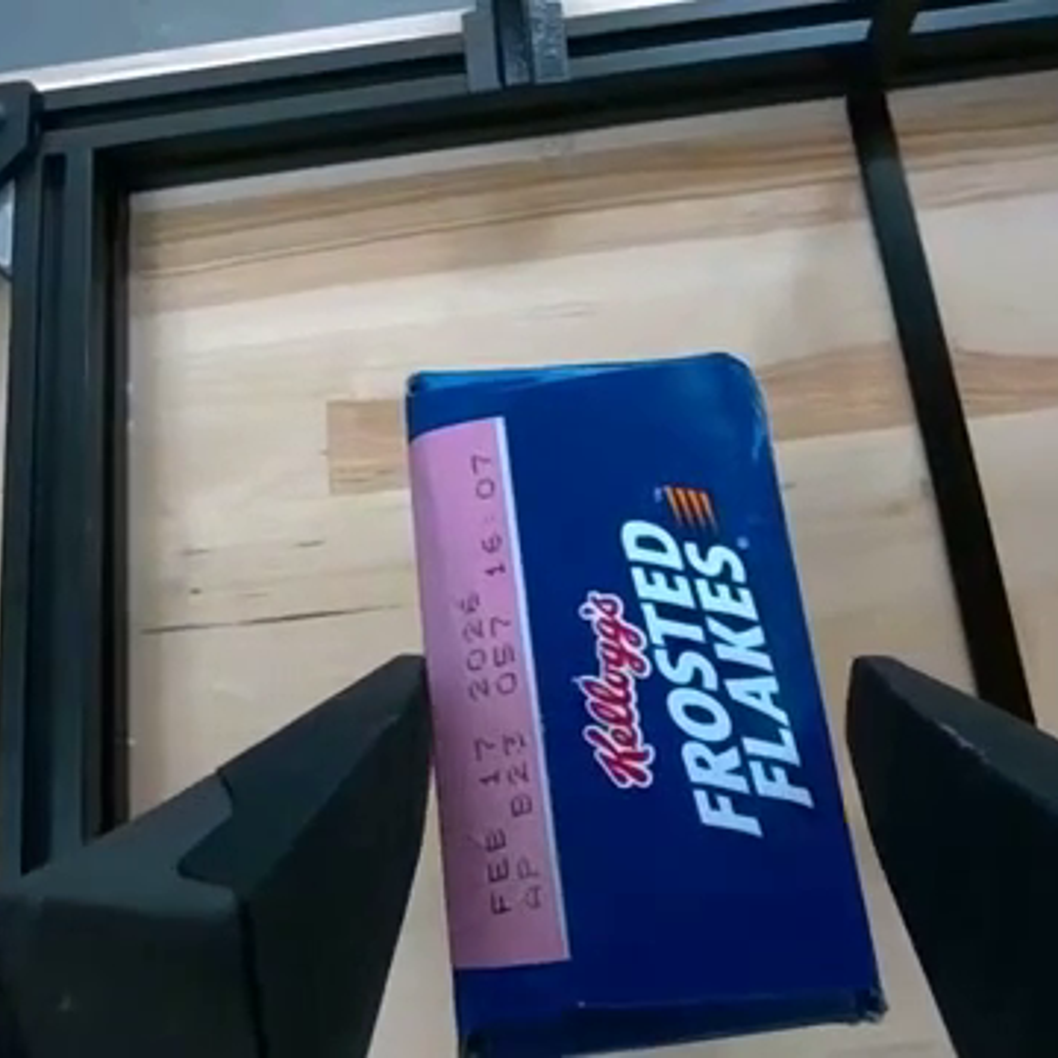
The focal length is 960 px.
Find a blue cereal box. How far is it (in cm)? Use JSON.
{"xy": [650, 856], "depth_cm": 8.9}
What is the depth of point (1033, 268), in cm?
23.0
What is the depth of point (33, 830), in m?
0.203
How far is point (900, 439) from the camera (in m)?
0.222
